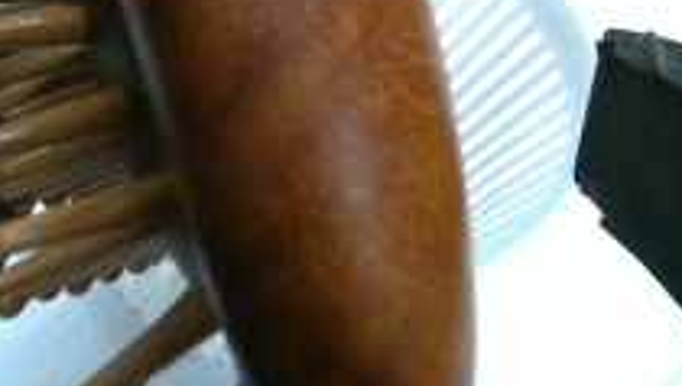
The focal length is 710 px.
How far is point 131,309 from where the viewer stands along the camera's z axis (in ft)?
0.678

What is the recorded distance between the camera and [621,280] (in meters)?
0.301

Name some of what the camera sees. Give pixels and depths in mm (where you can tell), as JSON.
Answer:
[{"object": "hairbrush", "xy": [277, 72]}, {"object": "basket", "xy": [511, 53], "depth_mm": 219}]

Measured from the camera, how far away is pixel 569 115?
0.646ft

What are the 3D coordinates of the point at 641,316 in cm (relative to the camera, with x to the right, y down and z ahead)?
(11.8, 4.8, 29.7)

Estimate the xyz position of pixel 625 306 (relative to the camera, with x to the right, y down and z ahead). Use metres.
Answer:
(0.111, 0.044, 0.295)

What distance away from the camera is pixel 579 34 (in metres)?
0.201

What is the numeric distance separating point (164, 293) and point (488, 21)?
0.424ft

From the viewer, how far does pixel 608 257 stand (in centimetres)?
30.4

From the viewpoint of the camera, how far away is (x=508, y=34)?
21.9cm

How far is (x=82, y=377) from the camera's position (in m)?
0.193

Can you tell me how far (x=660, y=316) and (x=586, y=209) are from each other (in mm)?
50

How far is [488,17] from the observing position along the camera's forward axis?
0.728 ft
